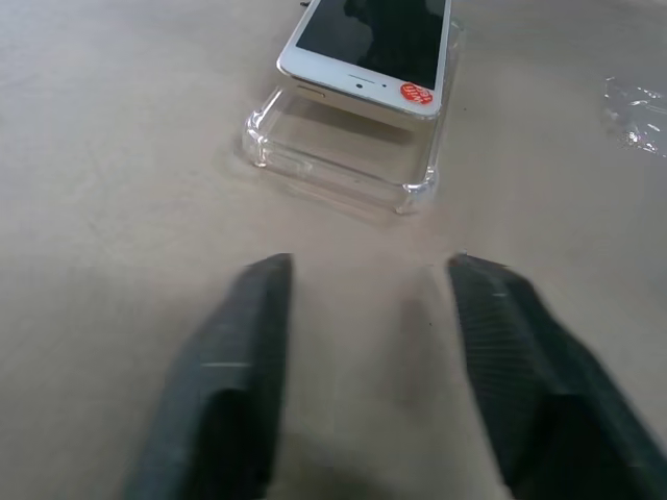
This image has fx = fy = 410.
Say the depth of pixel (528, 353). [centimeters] 6.6 cm
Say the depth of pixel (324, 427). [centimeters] 8.8 cm
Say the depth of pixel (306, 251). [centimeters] 11.6 cm
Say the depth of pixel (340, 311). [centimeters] 10.6 cm
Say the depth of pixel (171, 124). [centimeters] 13.3 cm
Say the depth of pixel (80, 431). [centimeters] 8.1 cm
